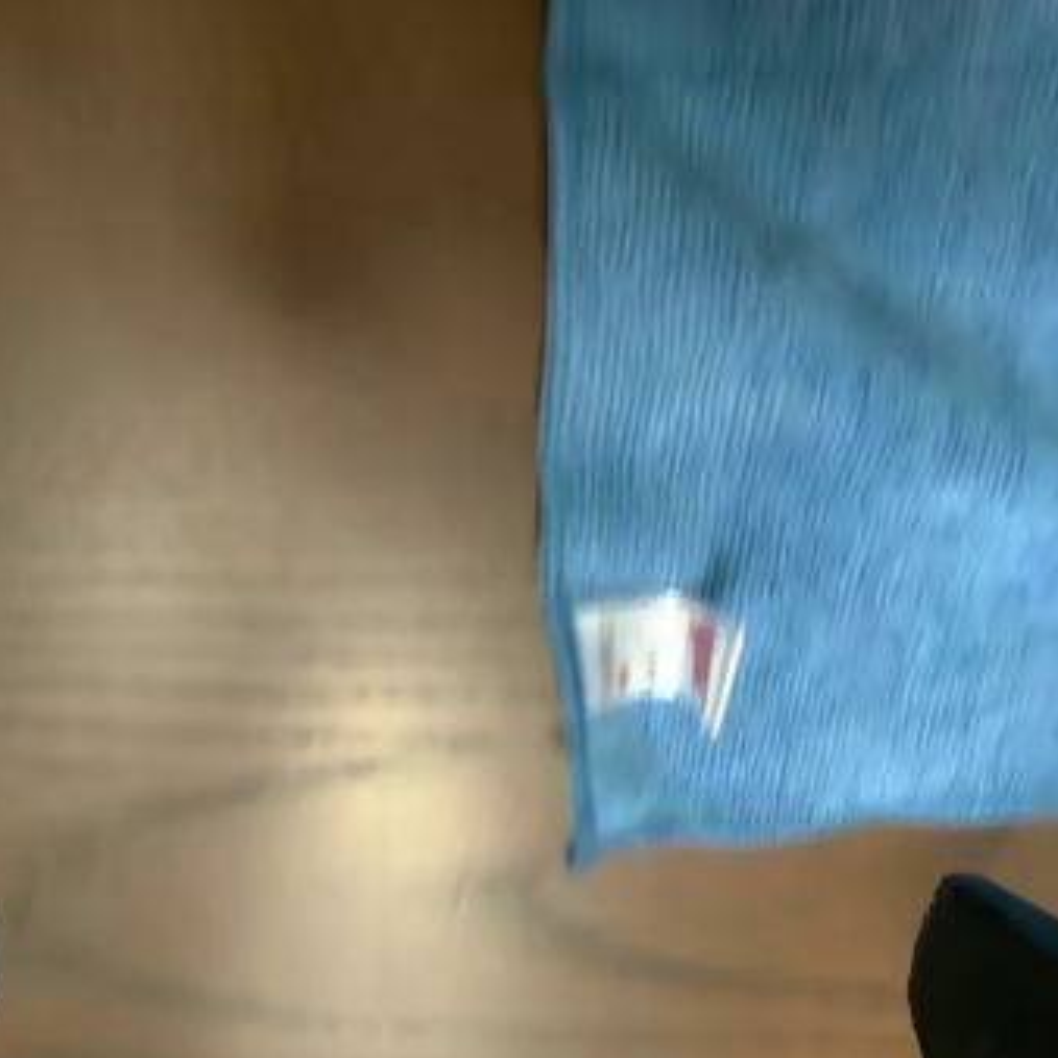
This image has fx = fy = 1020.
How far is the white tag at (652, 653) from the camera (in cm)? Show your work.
Real size ≈ 3.4 cm
Edge pixels: (576, 638), (738, 671)
Apparent size = √((738 − 576)² + (671 − 638)²) = 165 px
Depth = focal length × real size ÷ apparent size = 1020 × 3.4 ÷ 165 = 21.0 cm
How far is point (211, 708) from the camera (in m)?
0.201
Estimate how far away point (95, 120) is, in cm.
16.1
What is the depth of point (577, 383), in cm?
18.0
